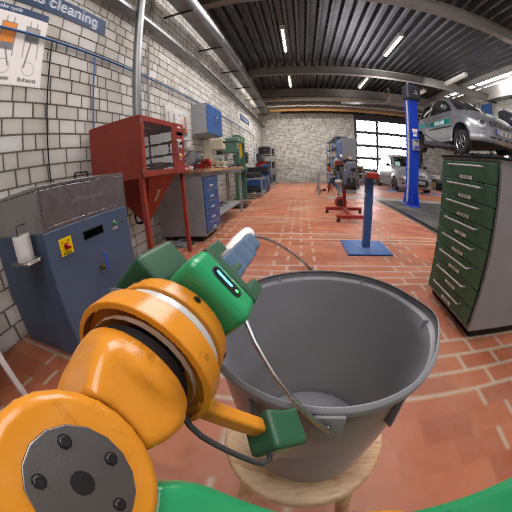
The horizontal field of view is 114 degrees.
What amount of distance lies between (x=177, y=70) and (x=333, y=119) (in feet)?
34.398

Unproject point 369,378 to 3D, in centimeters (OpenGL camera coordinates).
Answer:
(19.7, -21.3, -38.4)

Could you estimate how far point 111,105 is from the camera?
203.1cm

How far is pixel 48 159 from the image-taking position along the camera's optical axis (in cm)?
140.9

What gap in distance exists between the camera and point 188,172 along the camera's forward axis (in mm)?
2860

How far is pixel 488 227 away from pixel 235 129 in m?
7.255

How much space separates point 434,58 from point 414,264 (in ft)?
26.761

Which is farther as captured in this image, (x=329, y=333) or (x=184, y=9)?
(x=184, y=9)

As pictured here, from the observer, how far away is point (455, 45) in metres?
3.976

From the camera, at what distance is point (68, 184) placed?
40.61 inches

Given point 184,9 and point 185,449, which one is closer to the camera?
point 185,449

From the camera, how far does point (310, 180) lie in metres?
12.762

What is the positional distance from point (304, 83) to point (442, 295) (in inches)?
457.98

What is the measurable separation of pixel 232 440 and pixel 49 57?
257.7cm

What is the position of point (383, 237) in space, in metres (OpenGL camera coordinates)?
(1.646, 0.239, -3.053)

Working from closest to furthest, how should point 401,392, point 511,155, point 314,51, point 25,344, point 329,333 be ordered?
1. point 401,392
2. point 329,333
3. point 25,344
4. point 511,155
5. point 314,51

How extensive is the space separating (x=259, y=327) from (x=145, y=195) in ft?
5.990

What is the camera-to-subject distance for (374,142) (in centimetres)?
1143.4

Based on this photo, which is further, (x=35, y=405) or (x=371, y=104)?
(x=371, y=104)

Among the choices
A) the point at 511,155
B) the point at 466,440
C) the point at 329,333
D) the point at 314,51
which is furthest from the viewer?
the point at 314,51

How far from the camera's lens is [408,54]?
17.679 ft

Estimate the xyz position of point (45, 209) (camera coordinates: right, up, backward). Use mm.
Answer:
(-970, 214, -900)

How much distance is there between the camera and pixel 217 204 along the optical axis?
3478mm
